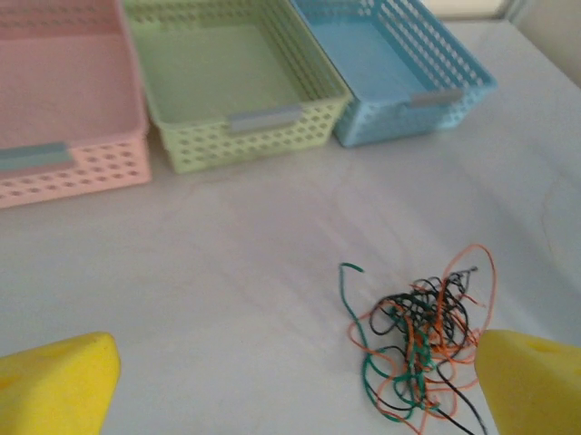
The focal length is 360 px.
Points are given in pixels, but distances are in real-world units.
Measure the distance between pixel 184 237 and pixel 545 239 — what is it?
0.42 meters

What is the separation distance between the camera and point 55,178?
12.78 inches

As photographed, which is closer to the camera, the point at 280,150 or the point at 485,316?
the point at 485,316

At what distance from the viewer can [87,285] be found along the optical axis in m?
0.32

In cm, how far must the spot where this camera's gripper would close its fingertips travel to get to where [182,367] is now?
23.7

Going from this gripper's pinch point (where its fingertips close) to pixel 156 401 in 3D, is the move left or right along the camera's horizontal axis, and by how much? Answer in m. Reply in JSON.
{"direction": "left", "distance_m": 0.107}

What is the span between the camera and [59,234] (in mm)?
337

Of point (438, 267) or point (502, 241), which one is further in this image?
point (502, 241)

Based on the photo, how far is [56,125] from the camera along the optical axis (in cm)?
39.8

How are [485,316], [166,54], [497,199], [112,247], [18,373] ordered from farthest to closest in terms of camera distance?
[166,54], [497,199], [485,316], [112,247], [18,373]

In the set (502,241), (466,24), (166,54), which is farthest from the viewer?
(466,24)

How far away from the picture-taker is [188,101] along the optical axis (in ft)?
1.48

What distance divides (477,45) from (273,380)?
690mm

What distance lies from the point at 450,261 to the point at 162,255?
30.5 centimetres

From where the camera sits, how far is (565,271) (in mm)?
412

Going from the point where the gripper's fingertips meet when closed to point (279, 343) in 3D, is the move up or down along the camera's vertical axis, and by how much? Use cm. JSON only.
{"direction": "down", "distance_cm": 7.8}

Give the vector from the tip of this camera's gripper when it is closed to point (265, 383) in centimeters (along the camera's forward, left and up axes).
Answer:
(20.4, 2.3, -10.5)

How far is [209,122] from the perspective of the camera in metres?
0.33

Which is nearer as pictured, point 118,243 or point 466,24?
point 118,243

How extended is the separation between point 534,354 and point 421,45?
571 mm

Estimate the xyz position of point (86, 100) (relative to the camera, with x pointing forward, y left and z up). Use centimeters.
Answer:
(42.4, 24.5, 14.0)

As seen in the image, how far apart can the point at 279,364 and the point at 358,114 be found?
27.4cm

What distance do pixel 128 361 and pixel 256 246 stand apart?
0.15 metres

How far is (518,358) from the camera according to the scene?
0.08 m

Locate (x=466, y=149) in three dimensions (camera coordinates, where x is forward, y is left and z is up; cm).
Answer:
(49.8, -24.6, 9.6)

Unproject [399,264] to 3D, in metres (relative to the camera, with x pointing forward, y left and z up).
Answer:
(0.380, -0.116, -0.050)

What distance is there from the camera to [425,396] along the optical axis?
0.986 ft
